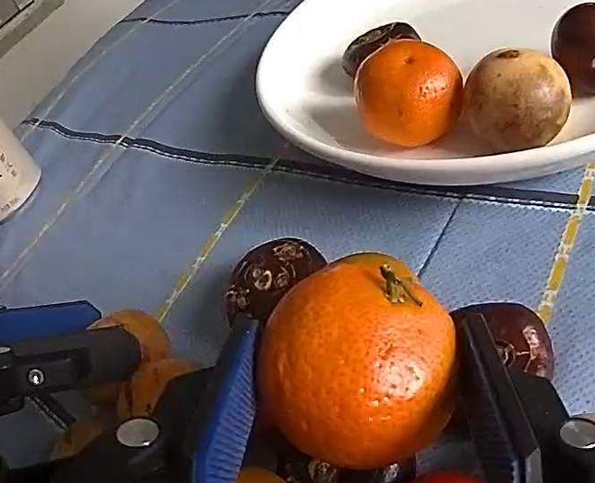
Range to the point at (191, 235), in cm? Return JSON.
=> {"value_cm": 28.2}
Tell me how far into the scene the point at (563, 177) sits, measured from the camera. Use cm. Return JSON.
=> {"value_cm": 20.7}
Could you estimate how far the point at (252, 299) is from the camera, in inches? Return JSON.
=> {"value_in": 8.1}
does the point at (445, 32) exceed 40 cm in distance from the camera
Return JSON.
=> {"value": false}
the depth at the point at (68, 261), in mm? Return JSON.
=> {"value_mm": 317}
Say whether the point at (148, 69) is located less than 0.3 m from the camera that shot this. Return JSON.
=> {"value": false}
